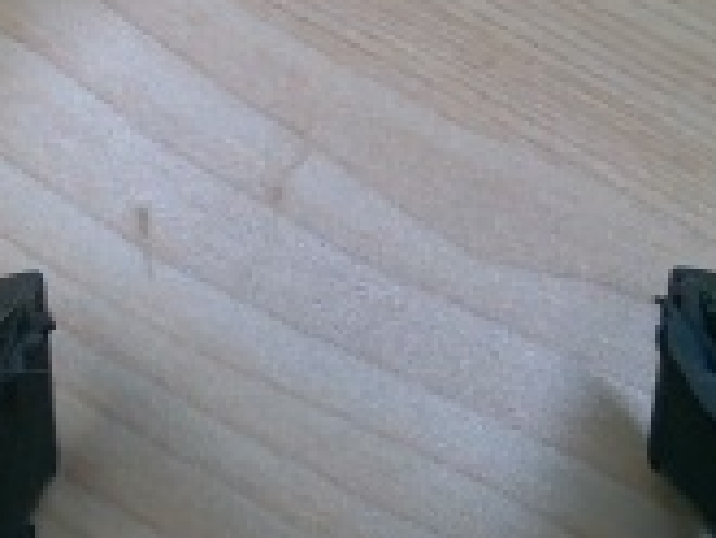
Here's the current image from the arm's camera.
<question>Work out how far the spot at (392, 119) is from the camera's viewpoint.
[A] 128 mm
[B] 65 mm</question>
<answer>A</answer>
<question>Work out how far the spot at (553, 479) is from the camera's viewpoint.
[A] 35 mm
[B] 51 mm
[C] 74 mm
[D] 107 mm</question>
<answer>D</answer>
<question>Work out how far the spot at (214, 527) is from the camera's viewpoint.
[A] 163 mm
[B] 101 mm</question>
<answer>B</answer>
